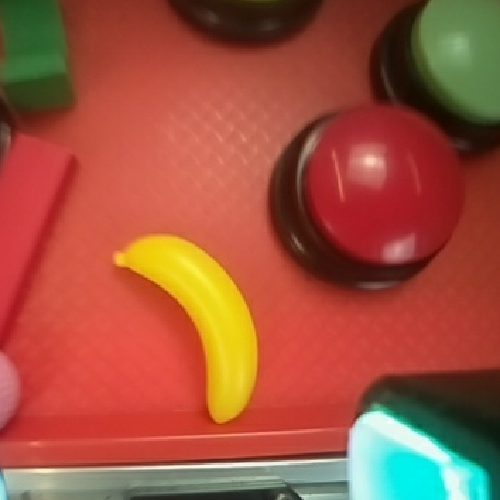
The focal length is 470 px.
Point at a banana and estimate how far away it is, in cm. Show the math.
Pixel: (168, 262)
Opposite edges: (151, 235), (250, 395)
Size in pixels = √((250 - 151)² + (395 - 235)²) = 188 px
Real size ≈ 8.4 cm
Depth = focal length · real size / size in pixels = 470 · 8.4 / 188 = 21.0 cm
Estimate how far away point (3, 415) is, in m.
0.203
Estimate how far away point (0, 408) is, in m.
0.201
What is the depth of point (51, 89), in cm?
22.2
